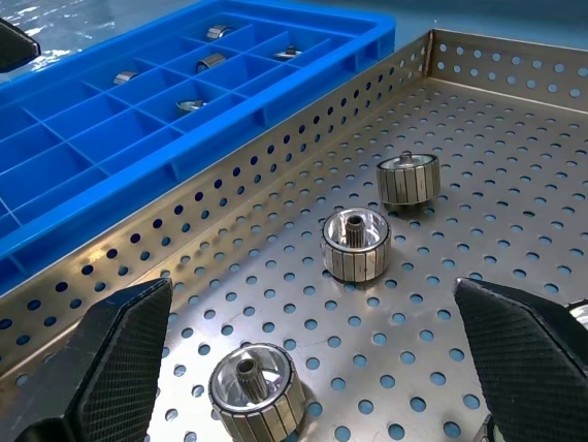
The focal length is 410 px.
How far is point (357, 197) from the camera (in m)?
0.260
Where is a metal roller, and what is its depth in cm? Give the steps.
Position in the image: (256, 389)
Endpoints: (235, 350), (280, 440)
Apparent span = √((280 − 235)² + (440 − 350)²) = 101 px
True span ≈ 3.8 cm
Depth = focal length × true span / apparent span = 410 × 3.8 / 101 = 15.4 cm
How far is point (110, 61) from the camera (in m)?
0.384
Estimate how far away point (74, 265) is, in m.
0.203
